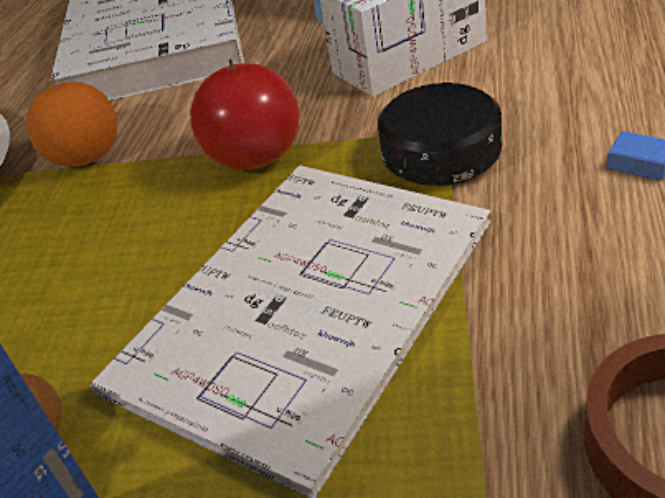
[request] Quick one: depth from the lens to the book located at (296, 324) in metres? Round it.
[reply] 0.43 m
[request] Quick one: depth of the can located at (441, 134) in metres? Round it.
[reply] 0.50 m
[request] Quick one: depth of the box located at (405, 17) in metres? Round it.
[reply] 0.60 m
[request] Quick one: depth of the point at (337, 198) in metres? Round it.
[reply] 0.51 m
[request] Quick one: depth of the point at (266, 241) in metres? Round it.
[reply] 0.49 m
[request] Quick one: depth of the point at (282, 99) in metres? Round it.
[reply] 0.53 m
